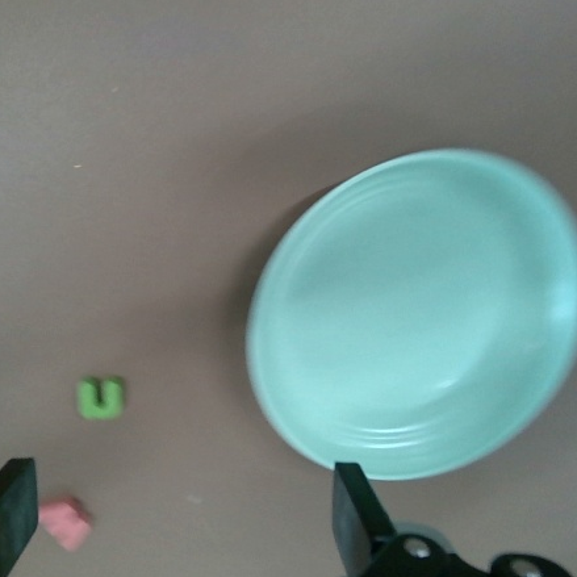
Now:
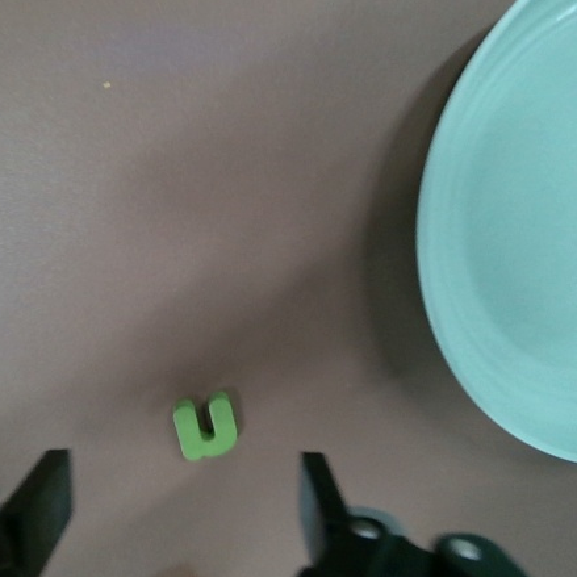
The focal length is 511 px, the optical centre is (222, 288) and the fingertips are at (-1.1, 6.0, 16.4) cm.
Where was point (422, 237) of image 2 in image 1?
[253, 317]
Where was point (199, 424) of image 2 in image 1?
[94, 395]
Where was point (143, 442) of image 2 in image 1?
[54, 399]
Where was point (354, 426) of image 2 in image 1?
[201, 418]
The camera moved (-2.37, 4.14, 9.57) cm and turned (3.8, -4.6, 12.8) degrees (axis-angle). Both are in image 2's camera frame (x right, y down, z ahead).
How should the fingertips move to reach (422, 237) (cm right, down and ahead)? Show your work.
In image 1: (253, 317)
Lens distortion: small
With the camera's turn undone = (253, 317) rotated by (-3.8, 4.6, -12.8) degrees = (304, 339)
Parallax in x = 304 - 422 = -118 px
Pixels from centre = 304 - 222 = 82 px
Depth = (focal length * move right - pixels from centre * move ahead) / parallax = (511 * (-2.37) - 82 * 9.57) / (-118) = (-1211.07 - 784.74) / (-118) = -1995.81 / (-118) = 16.9 cm
Right of the camera = (x - centre x) * depth / focal length = (422 - 222) * 16.9 / 511 = 6.6 cm
Down from the camera = (y - centre y) * depth / focal length = (237 - 288) * 16.9 / 511 = -1.7 cm
From the fingertips = (right, down, depth) - fingertips = (6.6, -1.7, 16.9) - (-1.1, 6.0, 16.4) = (7.7, -7.7, 0.5) cm
Between the fingers? no
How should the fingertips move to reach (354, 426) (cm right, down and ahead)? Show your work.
In image 1: (201, 418)
Lens distortion: small
With the camera's turn undone = (201, 418) rotated by (-3.8, 4.6, -12.8) degrees = (276, 452)
Parallax in x = 276 - 354 = -78 px
Pixels from centre = 276 - 222 = 54 px
Depth = (focal length * move right - pixels from centre * move ahead) / parallax = (511 * (-2.37) - 54 * 9.57) / (-78) = (-1211.07 - 516.78) / (-78) = -1727.85 / (-78) = 22.2 cm
Right of the camera = (x - centre x) * depth / focal length = (354 - 222) * 22.2 / 511 = 5.7 cm
Down from the camera = (y - centre y) * depth / focal length = (426 - 288) * 22.2 / 511 = 6.0 cm
From the fingertips = (right, down, depth) - fingertips = (5.7, 6.0, 22.2) - (-1.1, 6.0, 16.4) = (6.8, 0.0, 5.8) cm
Between the fingers? no
